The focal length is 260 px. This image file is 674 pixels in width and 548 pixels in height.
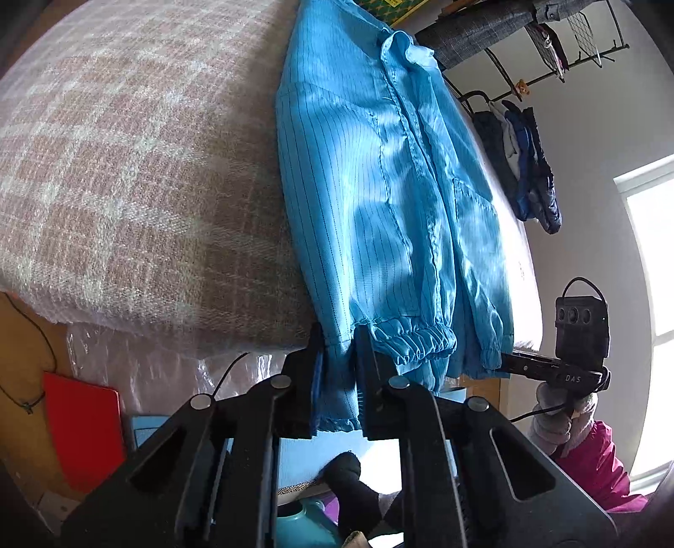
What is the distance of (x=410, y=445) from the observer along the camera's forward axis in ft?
0.166

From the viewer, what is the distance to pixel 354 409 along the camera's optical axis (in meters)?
0.103

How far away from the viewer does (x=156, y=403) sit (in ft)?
0.954

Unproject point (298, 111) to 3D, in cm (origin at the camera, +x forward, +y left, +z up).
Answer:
(14.1, 2.5, 9.8)

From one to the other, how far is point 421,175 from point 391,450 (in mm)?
664

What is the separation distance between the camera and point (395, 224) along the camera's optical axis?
187 millimetres

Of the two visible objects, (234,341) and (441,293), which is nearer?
(234,341)

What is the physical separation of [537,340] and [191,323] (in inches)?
30.08

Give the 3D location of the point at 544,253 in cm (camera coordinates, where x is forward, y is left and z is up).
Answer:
(106.5, -110.9, 7.0)

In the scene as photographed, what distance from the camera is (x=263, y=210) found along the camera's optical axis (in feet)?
0.442

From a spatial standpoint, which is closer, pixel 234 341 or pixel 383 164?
pixel 234 341

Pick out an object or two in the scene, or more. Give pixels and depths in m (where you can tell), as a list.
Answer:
- red folder (84, 434)
- elastic cuff (412, 341): 0.150 m
- window (648, 274)
- bright blue pinstriped jacket (378, 176): 0.191 m
- pink plaid blanket (126, 168): 0.093 m
- clothes rack (580, 62)

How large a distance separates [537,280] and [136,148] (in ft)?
5.030

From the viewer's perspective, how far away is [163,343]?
3.75 inches

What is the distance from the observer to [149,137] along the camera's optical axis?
103 mm

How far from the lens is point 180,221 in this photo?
0.107m

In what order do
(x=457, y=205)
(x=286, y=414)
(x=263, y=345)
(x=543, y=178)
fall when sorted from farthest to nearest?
(x=543, y=178) > (x=457, y=205) > (x=263, y=345) > (x=286, y=414)

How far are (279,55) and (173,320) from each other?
0.234 meters
